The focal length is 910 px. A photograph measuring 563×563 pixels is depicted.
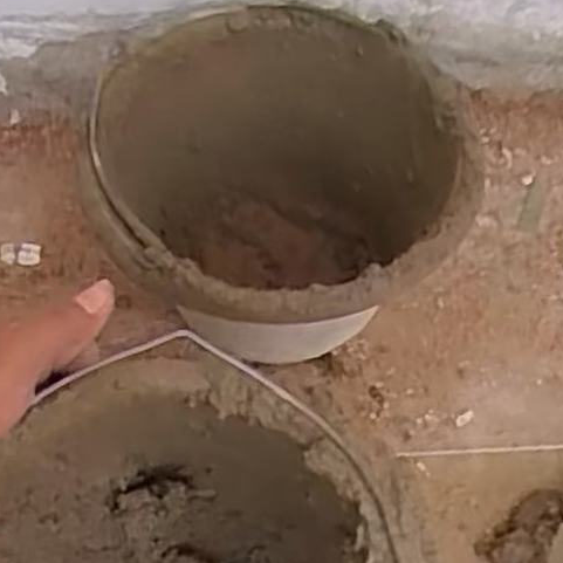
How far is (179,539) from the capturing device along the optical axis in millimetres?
578

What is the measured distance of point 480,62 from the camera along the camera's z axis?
0.798 metres

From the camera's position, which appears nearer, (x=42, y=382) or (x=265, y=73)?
(x=42, y=382)

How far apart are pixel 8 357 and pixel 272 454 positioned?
0.204 metres

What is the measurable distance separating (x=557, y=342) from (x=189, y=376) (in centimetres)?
38.5

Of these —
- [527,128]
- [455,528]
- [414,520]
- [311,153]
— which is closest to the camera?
[414,520]

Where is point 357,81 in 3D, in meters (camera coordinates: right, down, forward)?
(0.057, -0.151, 0.689)

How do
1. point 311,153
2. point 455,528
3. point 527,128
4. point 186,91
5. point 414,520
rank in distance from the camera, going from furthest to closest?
point 527,128 → point 311,153 → point 186,91 → point 455,528 → point 414,520

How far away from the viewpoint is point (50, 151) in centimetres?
84.6

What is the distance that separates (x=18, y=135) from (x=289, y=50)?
0.314 metres

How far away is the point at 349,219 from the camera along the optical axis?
816 mm

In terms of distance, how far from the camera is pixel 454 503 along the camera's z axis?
63.7 centimetres

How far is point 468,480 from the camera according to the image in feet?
2.084

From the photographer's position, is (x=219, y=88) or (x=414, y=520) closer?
(x=414, y=520)

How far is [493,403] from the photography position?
0.678 metres

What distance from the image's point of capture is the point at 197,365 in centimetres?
42.5

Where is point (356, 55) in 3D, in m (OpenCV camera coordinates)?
(0.054, -0.164, 0.664)

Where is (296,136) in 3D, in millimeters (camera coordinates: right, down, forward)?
(12, -117, 737)

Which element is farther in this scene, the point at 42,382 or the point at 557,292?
the point at 557,292

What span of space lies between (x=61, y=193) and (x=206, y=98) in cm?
19.4

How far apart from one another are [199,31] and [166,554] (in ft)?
1.154

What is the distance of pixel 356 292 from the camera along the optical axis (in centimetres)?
52.5

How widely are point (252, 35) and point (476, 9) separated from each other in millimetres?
212
